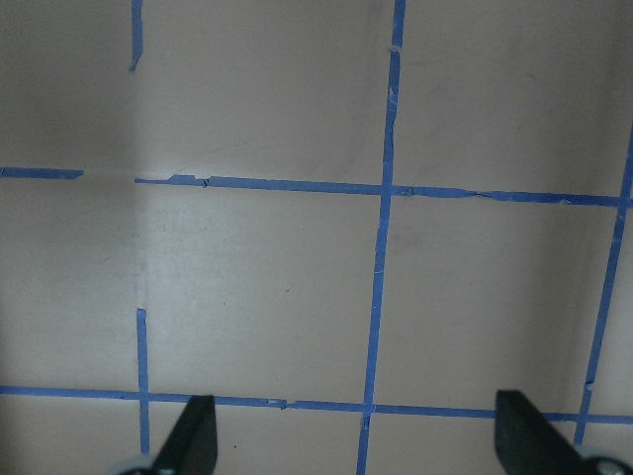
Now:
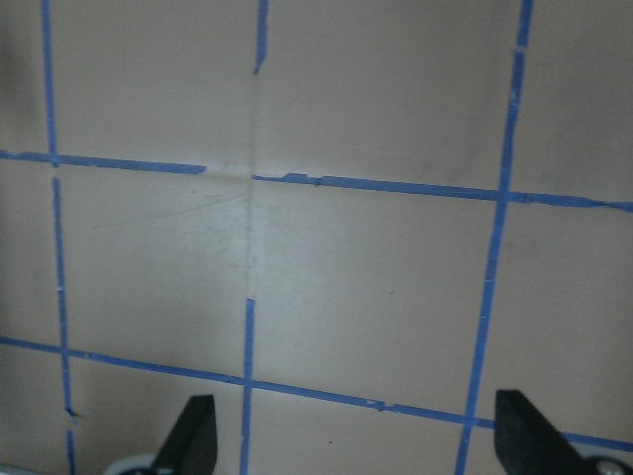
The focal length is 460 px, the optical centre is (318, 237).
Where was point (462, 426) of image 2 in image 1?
[361, 414]
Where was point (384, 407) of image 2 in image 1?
[286, 405]
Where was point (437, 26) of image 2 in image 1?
[315, 25]
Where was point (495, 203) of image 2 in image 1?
[379, 197]
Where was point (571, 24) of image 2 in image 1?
[437, 26]
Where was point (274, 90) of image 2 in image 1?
[153, 88]
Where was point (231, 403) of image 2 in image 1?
[127, 419]
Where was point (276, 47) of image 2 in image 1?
[152, 44]
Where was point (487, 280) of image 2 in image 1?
[376, 272]
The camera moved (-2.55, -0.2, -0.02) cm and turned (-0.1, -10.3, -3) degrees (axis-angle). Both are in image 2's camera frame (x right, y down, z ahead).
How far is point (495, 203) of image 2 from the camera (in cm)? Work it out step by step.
In image 1: (379, 197)
Lens distortion: small
Without the rotation = (379, 197) rotated by (0.1, 10.3, 3) degrees = (468, 200)
Disparity in x = 468 - 495 = -27 px
Pixels from centre = 468 - 318 = 150 px
Depth = (focal length · move right - pixels from centre · move ahead) / disparity = (460 · (-2.55) - 150 · (-0.02)) / (-27) = (-1173 - (-3)) / (-27) = -1170 / (-27) = 43.3 cm
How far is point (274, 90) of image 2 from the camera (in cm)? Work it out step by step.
In image 1: (153, 88)
Lens distortion: small
Without the rotation = (153, 88) rotated by (0.1, 10.3, 3) degrees = (249, 88)
Disparity in x = 249 - 274 = -25 px
Pixels from centre = 249 - 318 = -69 px
Depth = (focal length · move right - pixels from centre · move ahead) / disparity = (460 · (-2.55) - (-69) · (-0.02)) / (-25) = (-1173 - 1.38) / (-25) = -1174.38 / (-25) = 47.0 cm
